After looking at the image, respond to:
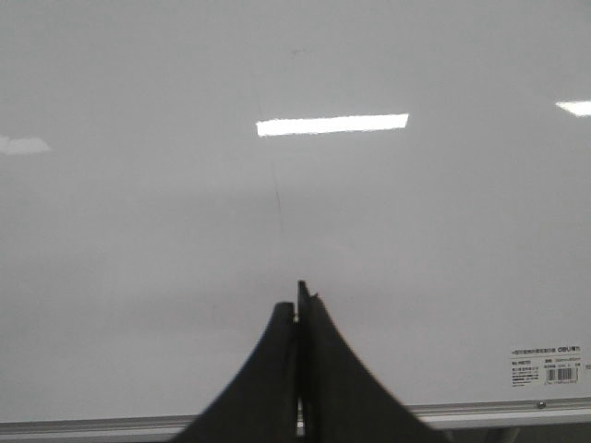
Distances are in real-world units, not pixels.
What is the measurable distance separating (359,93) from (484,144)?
8.8cm

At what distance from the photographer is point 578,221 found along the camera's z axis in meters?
0.305

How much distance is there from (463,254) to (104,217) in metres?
0.243

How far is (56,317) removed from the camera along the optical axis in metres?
0.315

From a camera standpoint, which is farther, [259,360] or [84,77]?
[84,77]

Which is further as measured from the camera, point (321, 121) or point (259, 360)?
point (321, 121)

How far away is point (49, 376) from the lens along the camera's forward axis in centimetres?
32.2

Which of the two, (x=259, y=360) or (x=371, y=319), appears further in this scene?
(x=371, y=319)

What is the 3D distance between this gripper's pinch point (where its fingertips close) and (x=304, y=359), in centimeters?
2.9

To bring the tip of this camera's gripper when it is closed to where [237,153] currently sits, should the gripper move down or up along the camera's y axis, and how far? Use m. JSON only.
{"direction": "up", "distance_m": 0.070}

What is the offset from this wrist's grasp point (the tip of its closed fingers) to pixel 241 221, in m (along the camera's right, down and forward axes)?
(-0.037, -0.025, 0.187)

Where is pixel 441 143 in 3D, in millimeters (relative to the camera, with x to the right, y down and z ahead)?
(98, -44, 299)

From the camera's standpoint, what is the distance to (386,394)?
2.89 inches

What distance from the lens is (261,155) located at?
30.1cm

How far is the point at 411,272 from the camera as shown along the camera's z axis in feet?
1.018

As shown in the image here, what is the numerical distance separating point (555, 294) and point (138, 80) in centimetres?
32.0

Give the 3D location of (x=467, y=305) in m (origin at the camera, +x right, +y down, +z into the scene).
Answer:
(0.123, 0.067, 0.320)

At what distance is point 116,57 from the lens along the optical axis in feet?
0.989

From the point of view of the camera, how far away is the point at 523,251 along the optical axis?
31.1 centimetres

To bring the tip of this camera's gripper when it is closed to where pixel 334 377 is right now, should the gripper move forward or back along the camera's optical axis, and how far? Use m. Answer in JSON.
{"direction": "back", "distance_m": 0.038}

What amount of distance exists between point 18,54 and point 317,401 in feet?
1.070

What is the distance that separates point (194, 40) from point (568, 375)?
13.90 inches

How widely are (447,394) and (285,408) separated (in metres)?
0.304

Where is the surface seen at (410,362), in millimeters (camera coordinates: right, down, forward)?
(84, 108, 327)

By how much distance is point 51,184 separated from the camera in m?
0.305
